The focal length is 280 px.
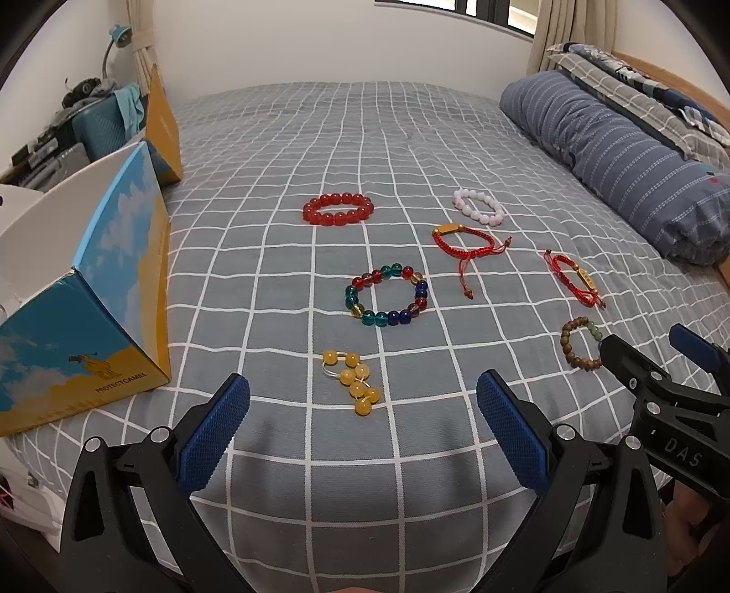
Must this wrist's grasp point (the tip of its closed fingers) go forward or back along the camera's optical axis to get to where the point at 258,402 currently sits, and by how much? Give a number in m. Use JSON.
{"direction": "forward", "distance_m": 0.030}

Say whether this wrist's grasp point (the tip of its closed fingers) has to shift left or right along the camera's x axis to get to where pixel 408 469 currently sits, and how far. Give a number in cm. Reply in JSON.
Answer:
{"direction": "right", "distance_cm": 2.6}

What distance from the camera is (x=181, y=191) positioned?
347 mm

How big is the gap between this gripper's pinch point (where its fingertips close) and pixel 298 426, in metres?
0.06

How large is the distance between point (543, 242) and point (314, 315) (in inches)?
11.21

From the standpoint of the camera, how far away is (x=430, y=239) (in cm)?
27.3

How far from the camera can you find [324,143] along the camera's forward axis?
502 mm

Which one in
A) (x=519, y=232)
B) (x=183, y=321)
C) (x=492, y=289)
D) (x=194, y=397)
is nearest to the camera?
(x=194, y=397)

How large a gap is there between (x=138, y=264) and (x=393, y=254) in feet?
0.73

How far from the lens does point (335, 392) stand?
0.556 feet

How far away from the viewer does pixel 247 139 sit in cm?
54.7

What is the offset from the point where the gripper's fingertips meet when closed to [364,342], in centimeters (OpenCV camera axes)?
(0.2, -0.4, 6.7)

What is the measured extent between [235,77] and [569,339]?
138.9cm

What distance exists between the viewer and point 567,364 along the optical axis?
0.613 ft

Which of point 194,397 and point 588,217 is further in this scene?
point 588,217

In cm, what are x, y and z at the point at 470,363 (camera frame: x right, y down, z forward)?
(7.6, 4.6, 18.5)

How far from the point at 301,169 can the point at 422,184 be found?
0.19 metres

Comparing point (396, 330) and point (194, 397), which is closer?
point (194, 397)

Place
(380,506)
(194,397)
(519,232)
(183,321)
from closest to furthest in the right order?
(380,506) → (194,397) → (183,321) → (519,232)

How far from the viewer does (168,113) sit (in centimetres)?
28.6

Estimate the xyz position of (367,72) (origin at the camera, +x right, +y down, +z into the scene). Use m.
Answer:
(0.017, -0.932, 0.873)

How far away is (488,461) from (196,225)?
0.36m

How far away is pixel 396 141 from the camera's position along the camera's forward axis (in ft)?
1.76

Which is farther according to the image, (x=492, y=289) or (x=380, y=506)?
(x=492, y=289)

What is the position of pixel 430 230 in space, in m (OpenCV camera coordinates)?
(0.072, -0.073, 0.284)

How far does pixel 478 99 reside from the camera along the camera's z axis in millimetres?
856

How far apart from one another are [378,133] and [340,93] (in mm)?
444
